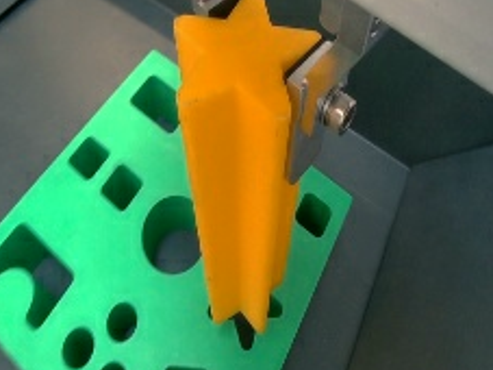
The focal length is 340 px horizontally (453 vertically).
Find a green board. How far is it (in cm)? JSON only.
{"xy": [72, 286], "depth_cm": 25.4}
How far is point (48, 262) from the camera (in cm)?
30.9
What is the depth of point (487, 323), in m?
0.24
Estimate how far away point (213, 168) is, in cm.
13.0
